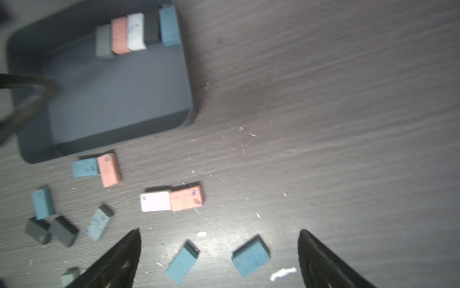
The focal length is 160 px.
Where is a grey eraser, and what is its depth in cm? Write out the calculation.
Location: (63, 230)
Edges: (52, 221), (74, 240)
Size in pixels = sqrt((74 - 52)^2 + (240 - 221)^2) = 29 px
Real size ≈ 4.7 cm
Depth = focal length * real size / size in pixels = 160 * 4.7 / 29 = 25.9 cm
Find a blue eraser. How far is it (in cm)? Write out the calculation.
Location: (184, 260)
Edges: (174, 258), (189, 269)
Size in pixels = sqrt((189 - 174)^2 + (269 - 258)^2) = 19 px
Real size ≈ 2.5 cm
Depth = focal length * real size / size in pixels = 160 * 2.5 / 19 = 21.1 cm
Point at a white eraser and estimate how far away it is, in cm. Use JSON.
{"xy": [154, 200], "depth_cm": 23.0}
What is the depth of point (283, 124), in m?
0.203
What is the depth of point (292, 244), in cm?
19.9
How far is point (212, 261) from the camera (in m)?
0.220
